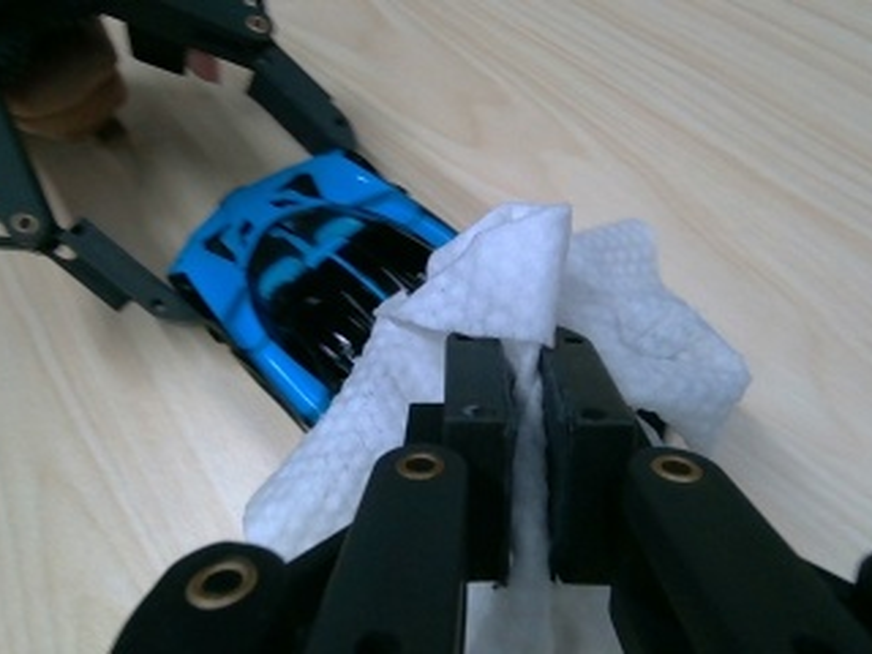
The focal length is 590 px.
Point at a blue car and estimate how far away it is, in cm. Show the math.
Position in the image: (317, 241)
Endpoints: (235, 353), (372, 173)
Apparent size = √((372 − 235)² + (353 − 173)²) = 226 px
Real size ≈ 6.5 cm
Distance = focal length × real size / apparent size = 590 × 6.5 / 226 = 17.0 cm
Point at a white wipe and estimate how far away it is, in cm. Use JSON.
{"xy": [524, 279], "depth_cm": 8.1}
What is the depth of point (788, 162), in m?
0.185
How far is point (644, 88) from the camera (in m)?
0.211
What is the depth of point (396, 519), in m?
0.060
